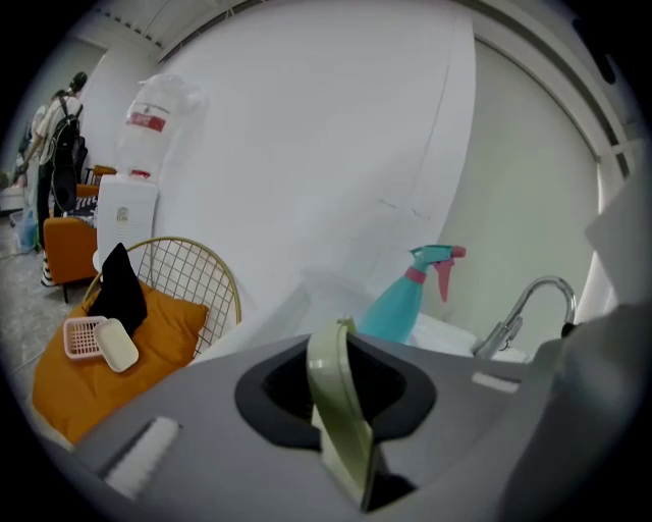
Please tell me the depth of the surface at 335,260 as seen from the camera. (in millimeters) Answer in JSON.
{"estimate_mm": 335}
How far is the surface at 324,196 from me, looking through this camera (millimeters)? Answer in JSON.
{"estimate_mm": 322}
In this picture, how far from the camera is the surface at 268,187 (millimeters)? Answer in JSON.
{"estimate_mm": 347}
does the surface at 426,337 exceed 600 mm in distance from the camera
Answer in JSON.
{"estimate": false}
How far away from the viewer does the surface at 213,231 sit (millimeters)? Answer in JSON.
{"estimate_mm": 404}
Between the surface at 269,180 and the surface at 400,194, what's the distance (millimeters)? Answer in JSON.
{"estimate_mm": 308}
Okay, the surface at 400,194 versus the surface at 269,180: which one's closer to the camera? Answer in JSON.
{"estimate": "surface at 400,194"}
